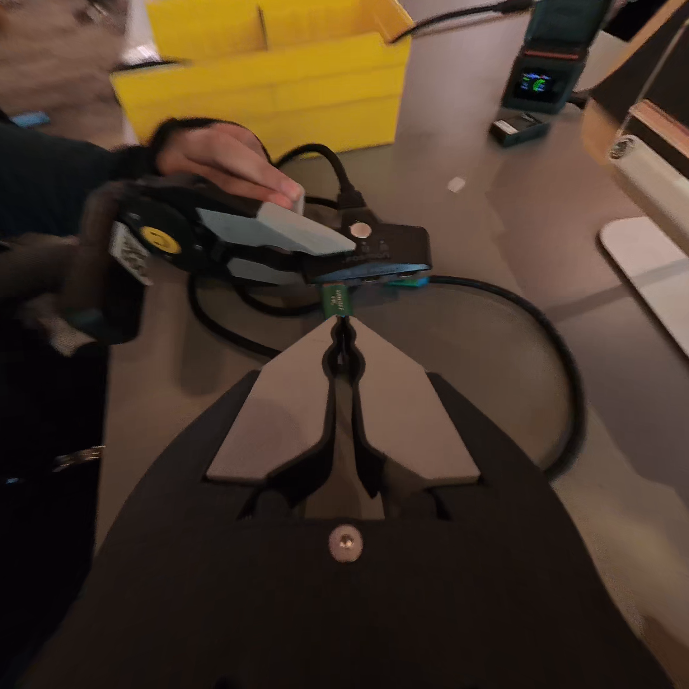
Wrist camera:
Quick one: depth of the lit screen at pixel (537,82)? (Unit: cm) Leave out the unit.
34.6
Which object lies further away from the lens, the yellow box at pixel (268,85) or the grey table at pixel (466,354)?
yellow box
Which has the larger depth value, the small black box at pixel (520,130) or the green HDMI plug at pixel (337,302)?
small black box
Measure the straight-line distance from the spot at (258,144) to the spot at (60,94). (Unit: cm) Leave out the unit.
338.3
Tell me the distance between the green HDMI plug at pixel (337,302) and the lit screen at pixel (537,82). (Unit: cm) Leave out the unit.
40.3
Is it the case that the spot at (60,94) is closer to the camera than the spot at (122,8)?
Yes.
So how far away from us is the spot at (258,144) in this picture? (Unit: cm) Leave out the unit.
21.4
